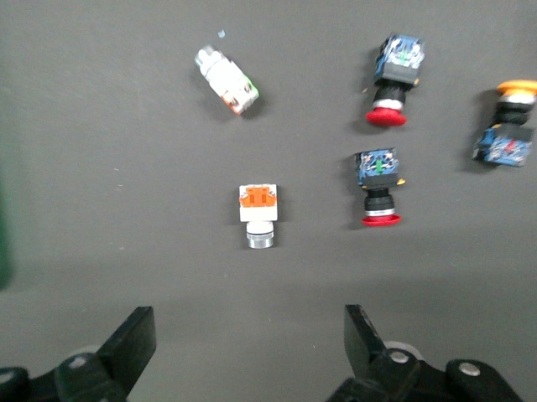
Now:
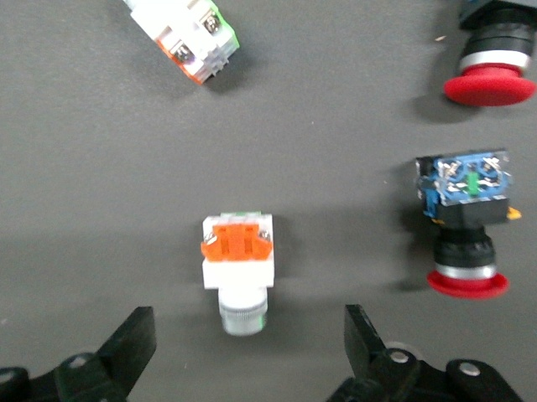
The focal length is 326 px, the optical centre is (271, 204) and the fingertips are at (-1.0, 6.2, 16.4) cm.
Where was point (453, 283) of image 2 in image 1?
[375, 219]
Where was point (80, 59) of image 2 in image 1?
[173, 101]
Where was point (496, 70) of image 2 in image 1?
[387, 110]
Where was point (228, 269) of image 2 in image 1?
[253, 211]
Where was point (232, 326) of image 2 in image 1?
[254, 244]
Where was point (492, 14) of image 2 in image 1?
[385, 82]
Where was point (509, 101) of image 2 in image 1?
[395, 125]
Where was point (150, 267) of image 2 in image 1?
[207, 215]
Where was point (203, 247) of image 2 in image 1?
[240, 199]
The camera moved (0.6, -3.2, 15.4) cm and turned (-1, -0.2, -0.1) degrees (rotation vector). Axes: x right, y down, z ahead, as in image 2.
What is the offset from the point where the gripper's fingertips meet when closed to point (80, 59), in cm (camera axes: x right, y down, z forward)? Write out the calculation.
In image 1: (173, 101)
Lens distortion: small
Corrected for the turn = (173, 101) rotated by (1, 0.2, 0.1) degrees = (174, 95)
Shift in x = 174 - 80 = 94 px
Pixels from centre = 174 - 271 = -97 px
Depth = (focal length * move right - pixels from centre * move ahead) / shift = (326 * 0.6 - (-97) * 15.4) / 94 = (195.6 - (-1493.8)) / 94 = 1689.4 / 94 = 18.0 cm
Right of the camera ~ -10.7 cm
Down from the camera ~ -8.1 cm
Offset = (right, down, depth) - fingertips = (-10.7, -8.1, 18.0) - (-1.0, 6.2, 16.4) = (-9.7, -14.3, 1.6) cm
Between the fingers? no
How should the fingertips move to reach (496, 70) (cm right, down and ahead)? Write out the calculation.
In image 1: (387, 110)
Lens distortion: small
Corrected for the turn = (387, 110) rotated by (1, 0.2, 0.1) degrees = (389, 104)
Shift in x = 389 - 496 = -107 px
Pixels from centre = 389 - 271 = 118 px
Depth = (focal length * move right - pixels from centre * move ahead) / shift = (326 * 0.6 - 118 * 15.4) / (-107) = (195.6 - 1817.2) / (-107) = -1621.6 / (-107) = 15.2 cm
Right of the camera ~ 10.7 cm
Down from the camera ~ -6.3 cm
Offset = (right, down, depth) - fingertips = (10.7, -6.3, 15.2) - (-1.0, 6.2, 16.4) = (11.7, -12.5, -1.2) cm
Between the fingers? no
